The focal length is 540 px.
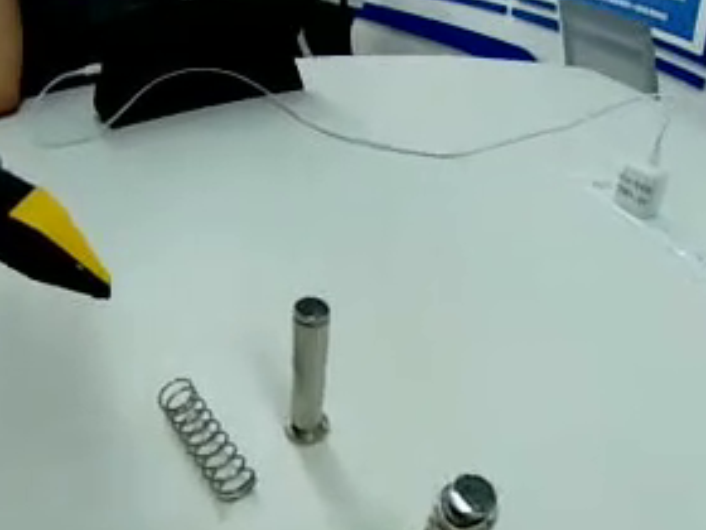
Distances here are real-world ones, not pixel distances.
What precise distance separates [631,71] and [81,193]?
1.573m

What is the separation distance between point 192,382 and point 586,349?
0.615 ft

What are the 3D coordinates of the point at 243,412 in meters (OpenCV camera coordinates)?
(-0.042, 0.057, 0.197)

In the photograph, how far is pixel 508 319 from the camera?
26.2cm

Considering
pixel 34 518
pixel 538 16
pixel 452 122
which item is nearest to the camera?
pixel 34 518

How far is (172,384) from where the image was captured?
0.648 feet

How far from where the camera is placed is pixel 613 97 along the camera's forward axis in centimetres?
82.0

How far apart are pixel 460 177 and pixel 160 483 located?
0.320 meters

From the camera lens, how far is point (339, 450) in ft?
0.611

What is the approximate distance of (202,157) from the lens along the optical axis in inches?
15.95

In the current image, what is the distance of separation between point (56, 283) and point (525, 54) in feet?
9.498

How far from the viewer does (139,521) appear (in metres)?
0.151

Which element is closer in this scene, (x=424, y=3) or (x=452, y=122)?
(x=452, y=122)

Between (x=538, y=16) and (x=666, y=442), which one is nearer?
(x=666, y=442)

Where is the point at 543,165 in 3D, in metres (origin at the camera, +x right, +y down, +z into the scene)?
(0.172, -0.093, 0.456)

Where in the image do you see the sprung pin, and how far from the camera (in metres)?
[455, 526], 0.109 metres

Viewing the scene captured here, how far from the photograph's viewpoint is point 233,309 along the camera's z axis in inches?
9.83

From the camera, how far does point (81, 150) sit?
1.376ft
